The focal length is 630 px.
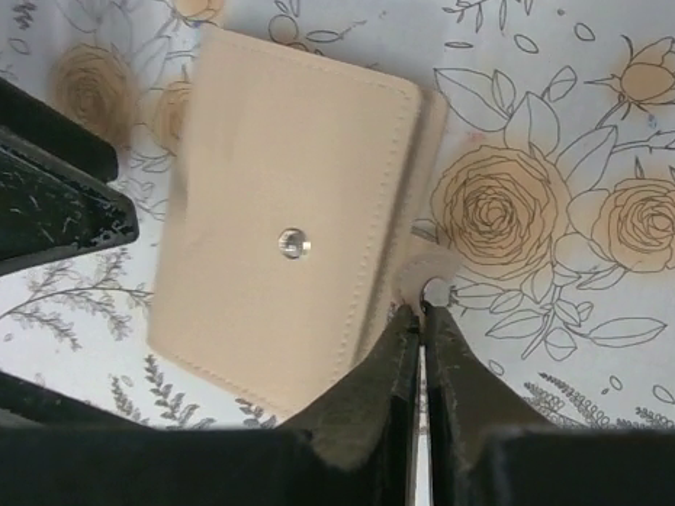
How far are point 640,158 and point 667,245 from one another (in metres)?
0.024

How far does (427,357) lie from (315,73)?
3.47 inches

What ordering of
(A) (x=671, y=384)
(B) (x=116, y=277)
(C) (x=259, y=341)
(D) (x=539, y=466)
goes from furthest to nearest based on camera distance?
1. (B) (x=116, y=277)
2. (C) (x=259, y=341)
3. (A) (x=671, y=384)
4. (D) (x=539, y=466)

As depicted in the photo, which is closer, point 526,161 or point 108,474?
point 108,474

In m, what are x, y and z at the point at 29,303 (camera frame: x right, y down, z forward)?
(-0.116, 0.019, 0.259)

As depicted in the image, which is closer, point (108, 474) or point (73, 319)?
point (108, 474)

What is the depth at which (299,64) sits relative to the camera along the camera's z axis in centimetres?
16.8

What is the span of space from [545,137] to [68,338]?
0.191m

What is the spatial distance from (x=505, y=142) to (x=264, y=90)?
68 millimetres

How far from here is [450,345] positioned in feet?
0.380

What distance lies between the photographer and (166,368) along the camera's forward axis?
0.237m

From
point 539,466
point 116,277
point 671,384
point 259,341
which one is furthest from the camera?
point 116,277

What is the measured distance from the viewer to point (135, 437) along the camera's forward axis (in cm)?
3.6

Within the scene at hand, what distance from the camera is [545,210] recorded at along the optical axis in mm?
169

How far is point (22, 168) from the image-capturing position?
6.39 inches

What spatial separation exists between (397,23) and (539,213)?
0.068 metres

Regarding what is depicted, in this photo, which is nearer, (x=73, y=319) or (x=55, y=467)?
(x=55, y=467)

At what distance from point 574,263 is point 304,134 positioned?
0.082 m

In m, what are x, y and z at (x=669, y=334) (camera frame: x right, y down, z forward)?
(0.091, 0.022, 0.161)

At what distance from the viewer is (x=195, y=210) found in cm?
19.4

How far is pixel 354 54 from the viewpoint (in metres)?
0.185

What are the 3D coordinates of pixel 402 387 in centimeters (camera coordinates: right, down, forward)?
(1.0, 2.1, 9.6)

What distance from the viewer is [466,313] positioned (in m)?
0.184
